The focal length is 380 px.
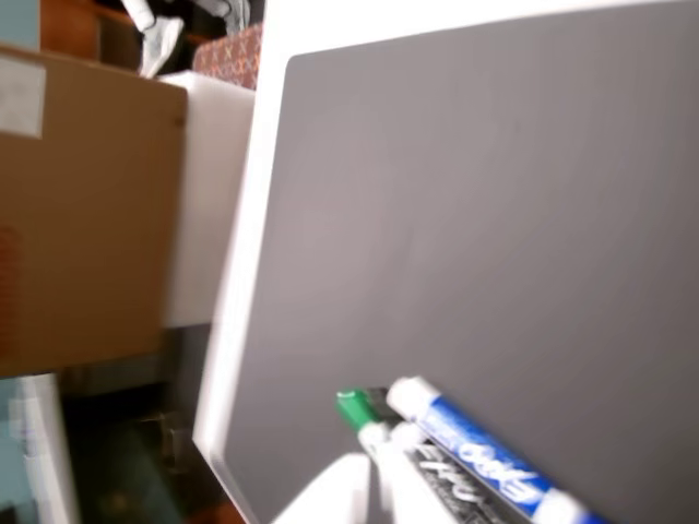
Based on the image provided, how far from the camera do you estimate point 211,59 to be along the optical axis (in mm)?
1220

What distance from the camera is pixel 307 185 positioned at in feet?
0.96

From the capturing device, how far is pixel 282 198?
319mm

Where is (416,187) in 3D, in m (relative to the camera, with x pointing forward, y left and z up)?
(0.217, -0.040, 0.046)

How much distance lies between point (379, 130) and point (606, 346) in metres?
0.17

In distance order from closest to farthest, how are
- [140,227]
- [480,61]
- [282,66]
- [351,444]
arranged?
1. [480,61]
2. [351,444]
3. [282,66]
4. [140,227]

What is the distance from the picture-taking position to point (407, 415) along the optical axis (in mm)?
203

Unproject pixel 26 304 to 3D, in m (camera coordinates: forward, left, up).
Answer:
(0.610, 0.519, -0.059)

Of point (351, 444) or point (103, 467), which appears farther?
point (103, 467)

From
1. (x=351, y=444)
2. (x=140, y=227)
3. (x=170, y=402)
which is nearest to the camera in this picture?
(x=351, y=444)

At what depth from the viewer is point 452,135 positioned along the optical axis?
199mm

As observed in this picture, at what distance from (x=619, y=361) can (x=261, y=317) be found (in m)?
0.27

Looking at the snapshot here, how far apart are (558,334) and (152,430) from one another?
302.1 centimetres

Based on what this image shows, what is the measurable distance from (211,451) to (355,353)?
10.51 inches

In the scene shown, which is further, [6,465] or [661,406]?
[6,465]

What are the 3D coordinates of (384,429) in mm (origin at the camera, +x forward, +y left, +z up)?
(221, -22, -94)

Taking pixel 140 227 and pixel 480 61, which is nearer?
pixel 480 61

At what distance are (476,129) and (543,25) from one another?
1.91 inches

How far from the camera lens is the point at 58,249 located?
63.7 centimetres

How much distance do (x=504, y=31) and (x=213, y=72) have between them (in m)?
1.26

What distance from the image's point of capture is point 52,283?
0.64 meters

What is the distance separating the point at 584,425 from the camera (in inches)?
6.13

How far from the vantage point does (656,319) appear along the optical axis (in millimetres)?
138
